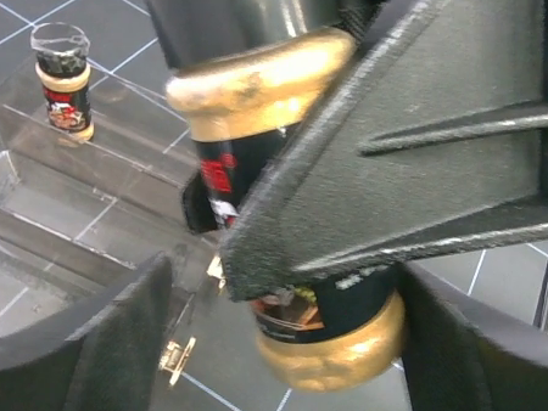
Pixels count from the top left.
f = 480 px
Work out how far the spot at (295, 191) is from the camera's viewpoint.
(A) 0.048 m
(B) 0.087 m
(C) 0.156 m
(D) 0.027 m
(B) 0.087 m
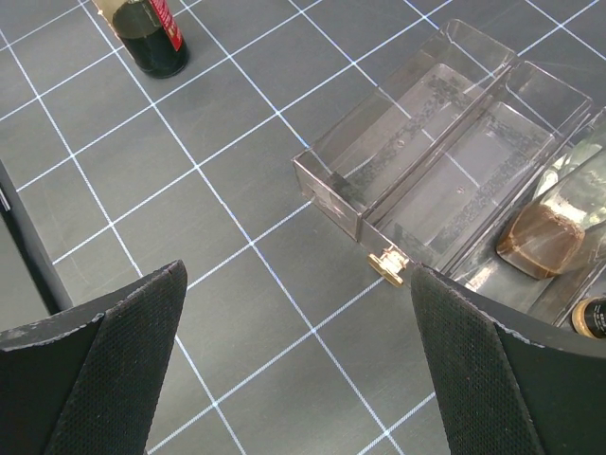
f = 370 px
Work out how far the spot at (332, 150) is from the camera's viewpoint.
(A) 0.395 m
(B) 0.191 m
(A) 0.395 m
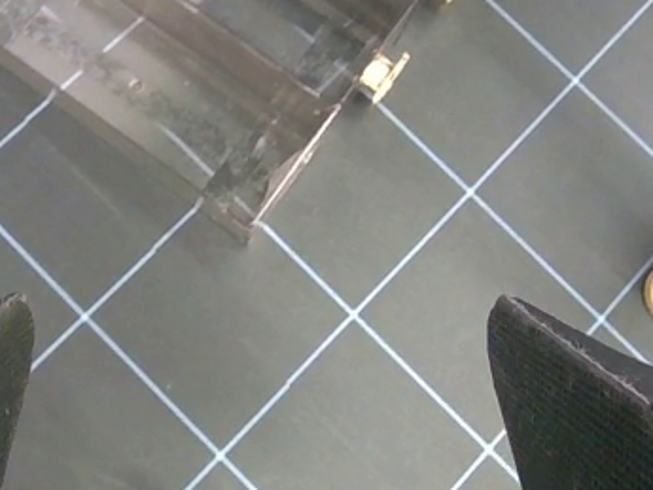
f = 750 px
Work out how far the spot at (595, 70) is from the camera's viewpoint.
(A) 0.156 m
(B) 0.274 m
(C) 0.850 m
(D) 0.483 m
(D) 0.483 m
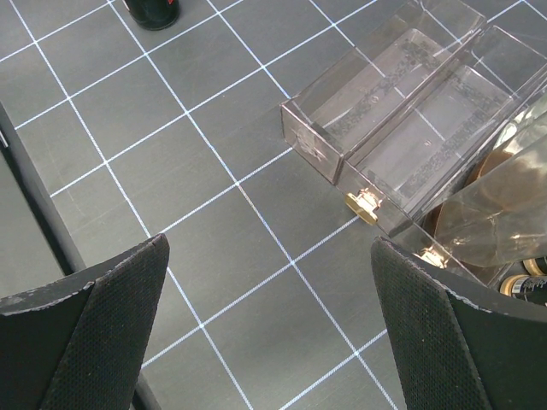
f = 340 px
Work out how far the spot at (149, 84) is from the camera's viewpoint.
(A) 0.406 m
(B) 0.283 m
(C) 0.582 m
(A) 0.406 m
